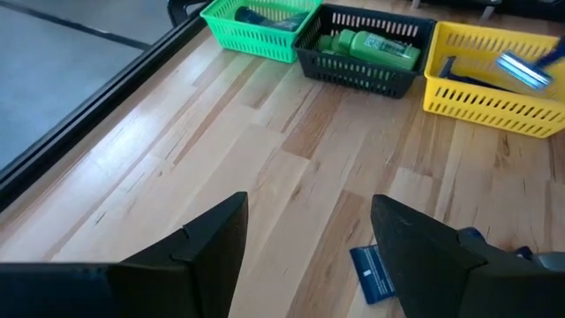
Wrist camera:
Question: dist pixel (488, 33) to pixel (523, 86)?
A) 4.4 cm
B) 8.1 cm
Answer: B

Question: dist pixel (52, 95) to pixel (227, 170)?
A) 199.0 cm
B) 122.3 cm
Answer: A

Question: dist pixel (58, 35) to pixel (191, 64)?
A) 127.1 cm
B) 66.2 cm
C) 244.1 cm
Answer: C

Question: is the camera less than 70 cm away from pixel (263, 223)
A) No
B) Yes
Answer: B

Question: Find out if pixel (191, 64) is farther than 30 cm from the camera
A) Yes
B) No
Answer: A

